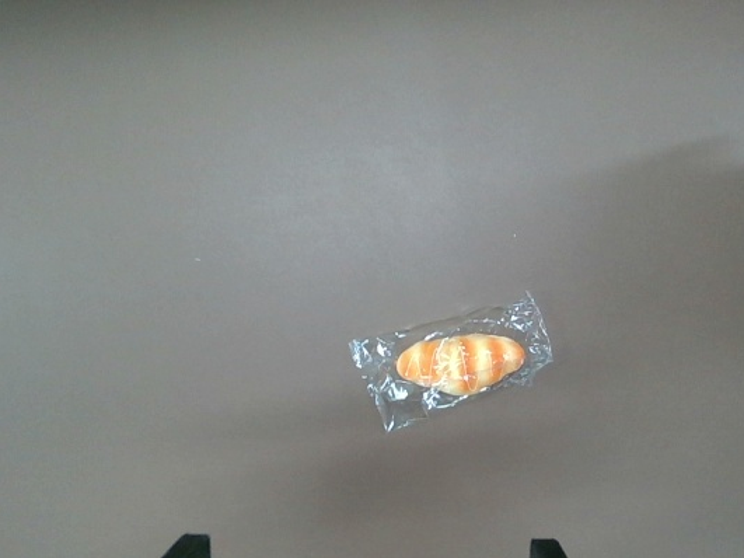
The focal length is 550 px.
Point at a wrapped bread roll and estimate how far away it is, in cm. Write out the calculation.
Position in the image: (458, 363)
Opposite edges: (397, 365), (521, 365)
Size in the image = 521 - 397 = 124 px
True size ≈ 13.1 cm
Depth = focal length * true size / size in the image = 550 * 13.1 / 124 = 58.1 cm
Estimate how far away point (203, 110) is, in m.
0.552
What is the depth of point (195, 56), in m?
0.545
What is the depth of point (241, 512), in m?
0.604
